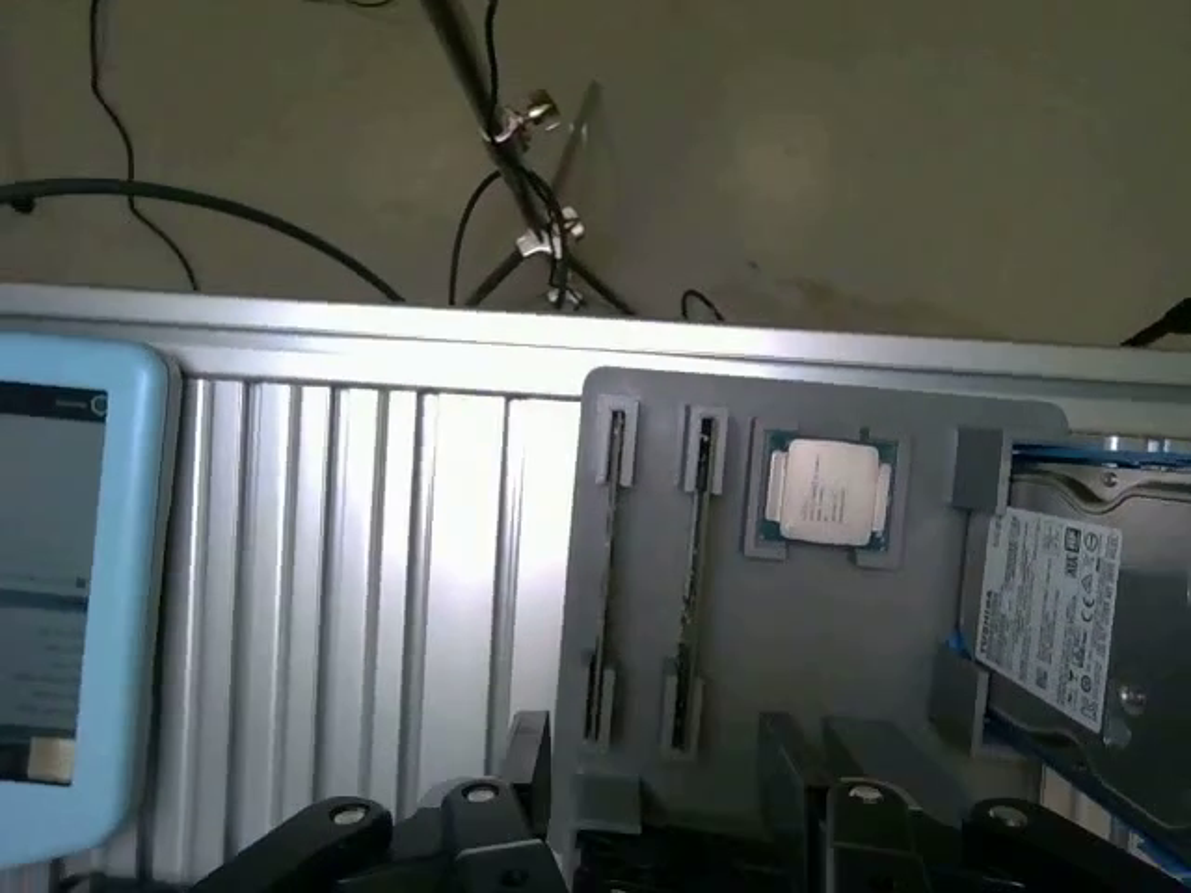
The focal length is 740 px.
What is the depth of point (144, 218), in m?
1.208
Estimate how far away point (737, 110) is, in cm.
117.7
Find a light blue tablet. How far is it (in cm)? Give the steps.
Location: (88, 408)
Edge pixels: (89, 341), (89, 847)
Span in pixels = 847 - 341 = 506 px
Physical span ~ 20.8 cm
Distance = focal length * physical span / span in pixels = 740 * 20.8 / 506 = 30.4 cm
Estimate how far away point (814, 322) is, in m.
1.177
